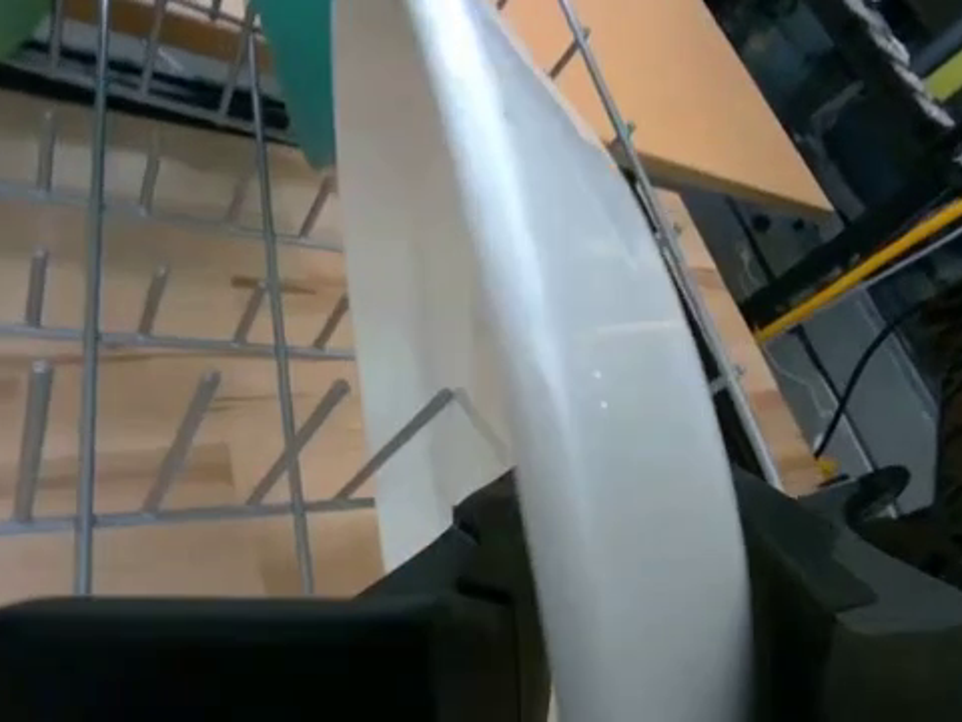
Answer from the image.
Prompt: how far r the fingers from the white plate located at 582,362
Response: 52 millimetres

